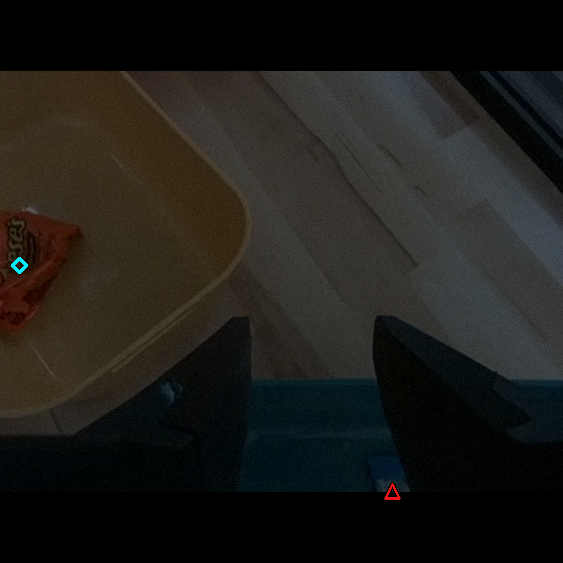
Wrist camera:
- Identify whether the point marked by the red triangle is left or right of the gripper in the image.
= right
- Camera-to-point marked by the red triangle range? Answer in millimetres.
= 241
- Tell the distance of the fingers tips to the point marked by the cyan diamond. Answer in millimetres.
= 218
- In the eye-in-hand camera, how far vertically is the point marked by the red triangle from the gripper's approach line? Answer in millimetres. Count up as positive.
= -140
